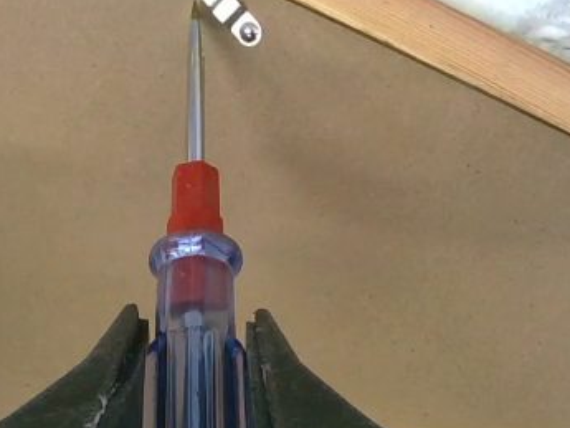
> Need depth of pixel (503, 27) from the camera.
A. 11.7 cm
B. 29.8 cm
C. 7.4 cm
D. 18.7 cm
D
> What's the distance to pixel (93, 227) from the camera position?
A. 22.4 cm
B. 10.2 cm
A
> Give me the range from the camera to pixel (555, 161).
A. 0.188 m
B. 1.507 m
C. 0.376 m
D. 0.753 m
A
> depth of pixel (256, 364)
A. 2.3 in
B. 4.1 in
B
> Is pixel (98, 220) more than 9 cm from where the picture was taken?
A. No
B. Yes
B
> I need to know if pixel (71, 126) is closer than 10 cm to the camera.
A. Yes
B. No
B
